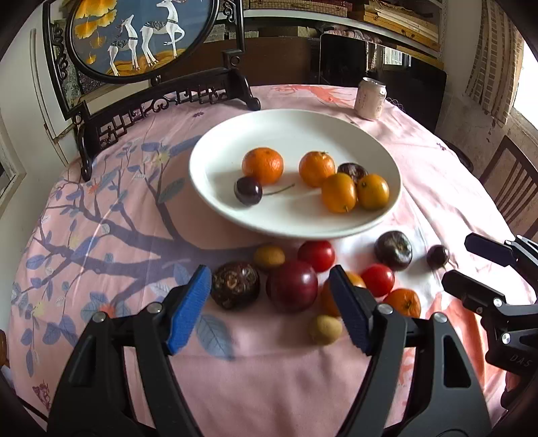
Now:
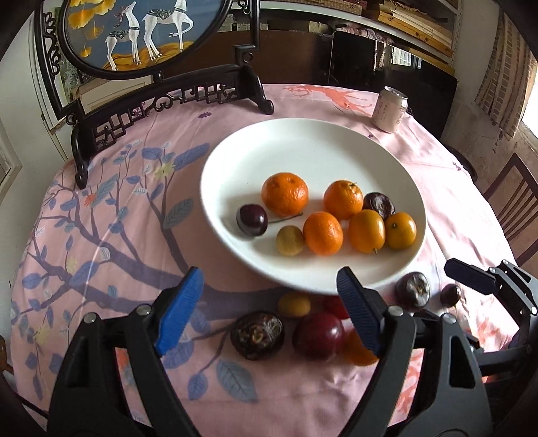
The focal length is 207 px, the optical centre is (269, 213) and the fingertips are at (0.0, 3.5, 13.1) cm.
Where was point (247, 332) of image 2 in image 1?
[223, 278]
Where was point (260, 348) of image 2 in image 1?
[234, 294]
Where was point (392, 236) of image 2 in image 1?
[364, 196]
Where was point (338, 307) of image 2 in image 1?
[311, 256]
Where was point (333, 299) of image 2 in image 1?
[306, 248]
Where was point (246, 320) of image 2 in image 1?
[223, 268]
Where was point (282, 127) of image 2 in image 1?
[265, 117]
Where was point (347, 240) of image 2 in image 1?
[321, 203]
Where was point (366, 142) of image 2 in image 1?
[341, 123]
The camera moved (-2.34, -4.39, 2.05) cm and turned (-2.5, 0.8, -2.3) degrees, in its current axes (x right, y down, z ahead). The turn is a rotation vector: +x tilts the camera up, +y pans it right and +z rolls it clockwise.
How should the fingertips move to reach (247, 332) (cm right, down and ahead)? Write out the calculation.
In image 1: (223, 278)
Lens distortion: too large to triangulate
Depth ≈ 13.1 cm
Right of the camera ≈ -1.5 cm
Down from the camera ≈ 8.5 cm
Offset = (right, down, depth) - fingertips = (-1.5, 8.5, 13.1) - (0.0, 3.5, 13.1) = (-1.5, 5.0, 0.0) cm
Is that point where the fingertips would close? no
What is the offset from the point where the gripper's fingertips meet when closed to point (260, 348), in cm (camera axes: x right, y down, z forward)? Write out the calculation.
In image 1: (234, 294)
Lens distortion: too large to triangulate
Depth ≈ 12.6 cm
Right of the camera ≈ -0.6 cm
Down from the camera ≈ 9.7 cm
Offset = (right, down, depth) - fingertips = (-0.6, 9.7, 12.6) - (0.0, 3.5, 13.1) = (-0.6, 6.2, -0.5) cm
Is that point where the fingertips would close? no
